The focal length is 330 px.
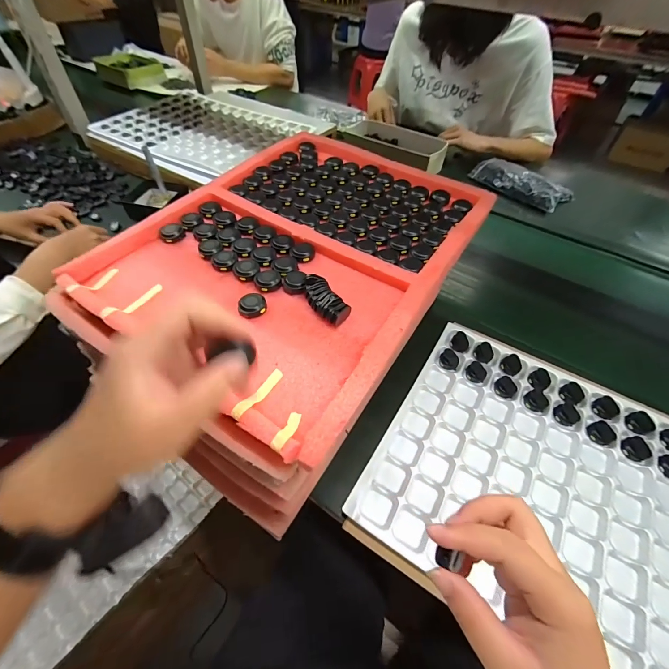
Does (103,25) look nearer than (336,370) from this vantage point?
No

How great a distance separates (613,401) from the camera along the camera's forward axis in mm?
490

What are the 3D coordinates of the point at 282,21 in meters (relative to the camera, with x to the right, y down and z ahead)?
(-0.199, -1.203, 1.280)

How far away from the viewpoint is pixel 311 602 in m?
0.477

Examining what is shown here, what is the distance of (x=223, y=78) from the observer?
138.0 centimetres

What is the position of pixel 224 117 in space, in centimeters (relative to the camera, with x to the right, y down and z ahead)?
(-31.4, -61.6, 94.6)

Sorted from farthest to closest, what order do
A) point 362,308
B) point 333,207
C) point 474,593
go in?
point 333,207 → point 362,308 → point 474,593

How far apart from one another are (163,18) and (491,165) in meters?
2.266

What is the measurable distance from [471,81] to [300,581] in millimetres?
1349

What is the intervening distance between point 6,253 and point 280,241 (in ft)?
2.292

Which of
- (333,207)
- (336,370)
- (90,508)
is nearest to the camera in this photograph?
(90,508)

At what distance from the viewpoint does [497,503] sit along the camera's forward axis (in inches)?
8.66

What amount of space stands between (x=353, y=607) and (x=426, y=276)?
0.483 metres

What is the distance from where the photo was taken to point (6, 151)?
89.6 centimetres

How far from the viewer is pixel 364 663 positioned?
45.7cm

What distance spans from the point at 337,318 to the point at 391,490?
0.803ft

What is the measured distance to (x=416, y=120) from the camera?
116.9 centimetres

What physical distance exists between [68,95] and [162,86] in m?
0.589

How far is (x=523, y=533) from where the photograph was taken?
205 millimetres

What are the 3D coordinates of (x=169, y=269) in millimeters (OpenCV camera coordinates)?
(-202, -79, 407)

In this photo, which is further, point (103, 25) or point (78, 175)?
point (103, 25)

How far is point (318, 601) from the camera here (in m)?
0.480

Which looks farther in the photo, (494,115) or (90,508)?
(494,115)
